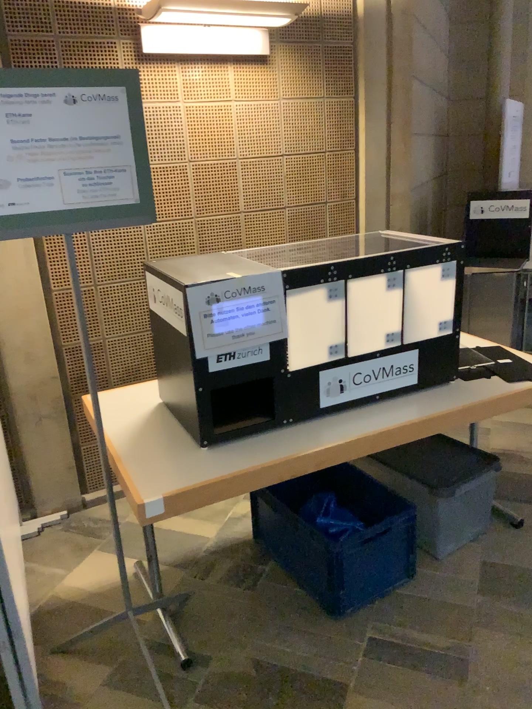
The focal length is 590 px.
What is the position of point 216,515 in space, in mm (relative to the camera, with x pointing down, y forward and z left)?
(771, 2705, 223)

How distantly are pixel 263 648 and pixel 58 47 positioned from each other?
94.0 inches

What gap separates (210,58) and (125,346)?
137 cm

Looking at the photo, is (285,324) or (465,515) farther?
(465,515)

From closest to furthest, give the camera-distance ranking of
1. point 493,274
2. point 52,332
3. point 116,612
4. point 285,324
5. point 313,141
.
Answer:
point 285,324
point 116,612
point 52,332
point 313,141
point 493,274

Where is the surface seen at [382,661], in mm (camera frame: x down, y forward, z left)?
(1015, 1902, -379)

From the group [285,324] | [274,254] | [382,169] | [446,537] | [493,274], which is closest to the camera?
[285,324]

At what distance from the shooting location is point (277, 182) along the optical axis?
2.98 metres

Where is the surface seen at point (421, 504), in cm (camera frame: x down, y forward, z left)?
(61, 228, -60)

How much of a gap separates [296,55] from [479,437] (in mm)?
2180

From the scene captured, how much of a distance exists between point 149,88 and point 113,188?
1.16m

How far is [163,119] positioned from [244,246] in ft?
2.32

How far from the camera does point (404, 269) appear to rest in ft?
6.45

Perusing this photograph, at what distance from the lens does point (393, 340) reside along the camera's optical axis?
2018 mm

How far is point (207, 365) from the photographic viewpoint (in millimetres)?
1731

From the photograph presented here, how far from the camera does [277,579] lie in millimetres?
2312

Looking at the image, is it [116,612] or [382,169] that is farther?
[382,169]

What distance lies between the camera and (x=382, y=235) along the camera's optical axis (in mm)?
2299

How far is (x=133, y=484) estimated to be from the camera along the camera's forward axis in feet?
5.31

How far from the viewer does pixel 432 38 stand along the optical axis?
4402 mm

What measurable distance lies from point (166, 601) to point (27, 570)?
673mm

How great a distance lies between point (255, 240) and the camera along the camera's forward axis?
3.00 m

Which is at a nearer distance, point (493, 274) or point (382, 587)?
point (382, 587)
